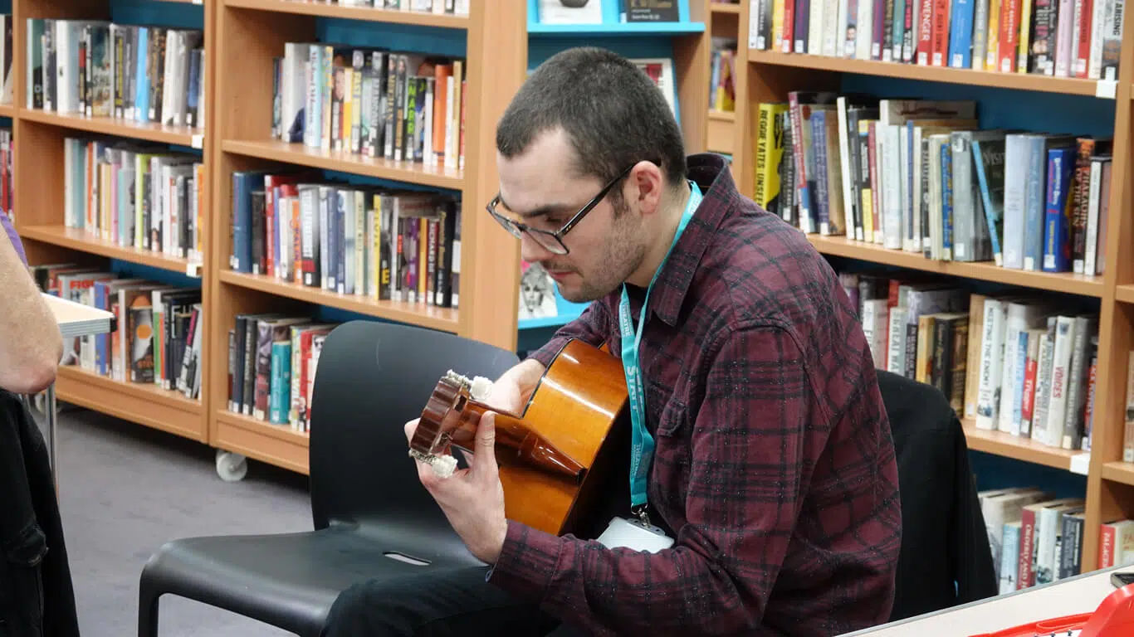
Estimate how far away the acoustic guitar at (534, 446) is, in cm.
394.3
